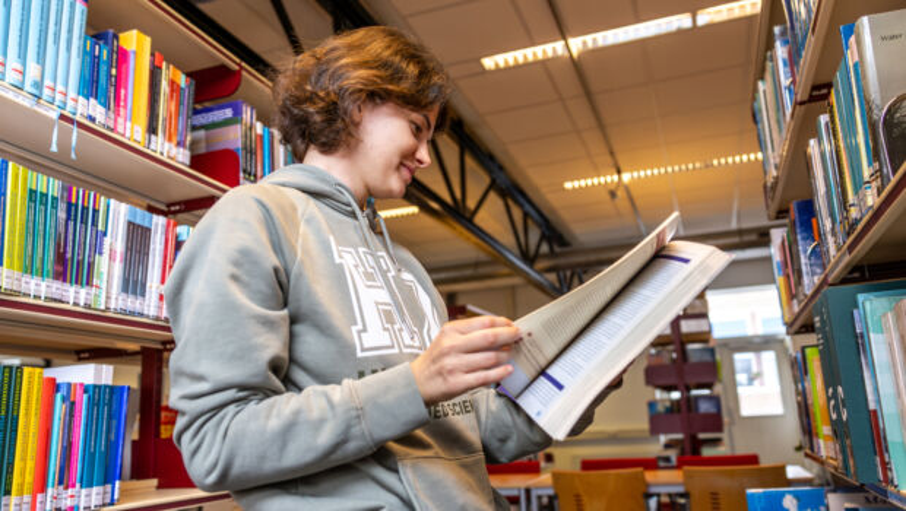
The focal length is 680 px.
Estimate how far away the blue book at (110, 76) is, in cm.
183.2
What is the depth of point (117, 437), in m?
1.66
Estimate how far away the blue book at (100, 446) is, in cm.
161.1
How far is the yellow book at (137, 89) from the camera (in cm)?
193.2
